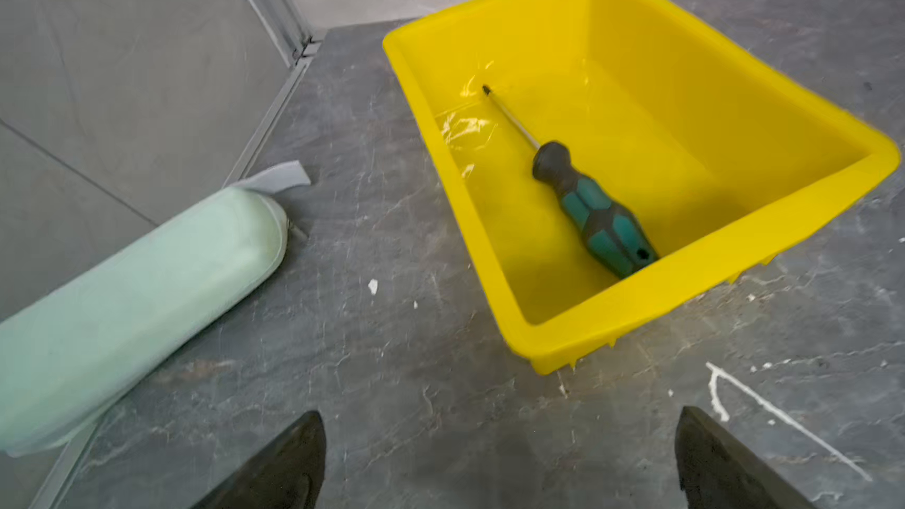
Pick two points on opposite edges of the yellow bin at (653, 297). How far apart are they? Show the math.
Physical size ≈ 17.5 cm
Edges: (453, 210), (781, 74)
Apparent size = √((781 - 453)² + (210 - 74)²) = 355 px
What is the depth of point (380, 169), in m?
0.29
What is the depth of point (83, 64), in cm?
27.0
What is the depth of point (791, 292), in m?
0.20
